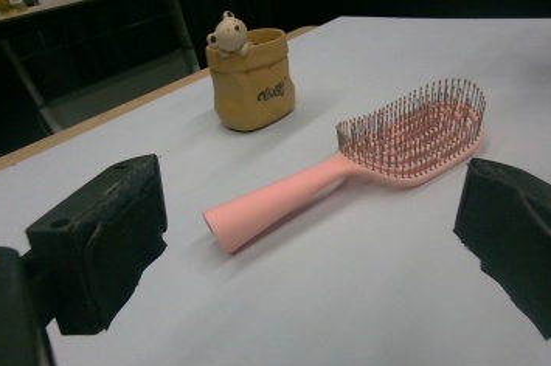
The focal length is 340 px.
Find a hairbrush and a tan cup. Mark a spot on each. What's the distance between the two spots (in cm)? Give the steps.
Hairbrush: pixel (404, 143), depth ≈ 24.7 cm
Tan cup: pixel (253, 86), depth ≈ 30.9 cm
Difference across the image ≈ 13.1 cm
Depth difference = 30.9 − 24.7 = 6.2 cm
Total distance = √(difference across the image² + depth difference²) = √(13.1² + 6.2²) = 14.5 cm
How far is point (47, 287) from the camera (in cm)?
6.4
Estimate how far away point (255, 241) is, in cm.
21.6
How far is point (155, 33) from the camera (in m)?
1.69
